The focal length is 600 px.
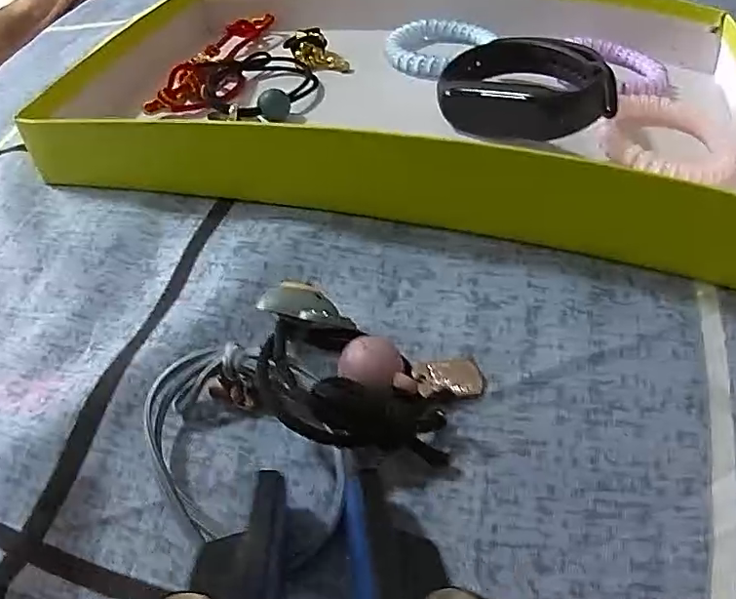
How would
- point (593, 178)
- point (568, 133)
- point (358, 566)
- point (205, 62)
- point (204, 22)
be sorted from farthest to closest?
point (204, 22), point (205, 62), point (568, 133), point (593, 178), point (358, 566)

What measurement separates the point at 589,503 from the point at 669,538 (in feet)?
0.07

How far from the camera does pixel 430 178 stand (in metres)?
0.16

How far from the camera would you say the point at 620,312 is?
15.1cm

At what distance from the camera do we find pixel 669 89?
22.1cm

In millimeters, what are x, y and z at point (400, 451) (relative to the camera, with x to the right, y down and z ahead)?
(7, 33, 129)

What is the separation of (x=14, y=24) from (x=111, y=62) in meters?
0.59

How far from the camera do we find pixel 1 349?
166 mm

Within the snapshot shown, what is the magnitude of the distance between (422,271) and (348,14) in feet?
0.60

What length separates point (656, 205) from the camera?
0.14 metres

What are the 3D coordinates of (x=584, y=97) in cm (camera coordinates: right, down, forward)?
(7.1, -6.6, 17.9)

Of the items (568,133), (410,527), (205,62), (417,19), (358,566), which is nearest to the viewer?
(358,566)

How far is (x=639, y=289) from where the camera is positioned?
0.16m

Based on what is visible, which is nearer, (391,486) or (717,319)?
(391,486)

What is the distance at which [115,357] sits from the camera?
15.7 centimetres

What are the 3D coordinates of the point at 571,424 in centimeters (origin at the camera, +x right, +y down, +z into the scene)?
(4.7, 2.8, 13.1)

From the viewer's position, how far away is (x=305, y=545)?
0.12m

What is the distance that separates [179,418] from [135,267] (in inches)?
2.61

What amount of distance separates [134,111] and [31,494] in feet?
0.63

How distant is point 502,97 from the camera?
0.607 feet

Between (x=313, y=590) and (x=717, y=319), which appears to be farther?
(x=717, y=319)

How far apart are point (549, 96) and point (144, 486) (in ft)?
0.53

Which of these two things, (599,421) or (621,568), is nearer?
(621,568)
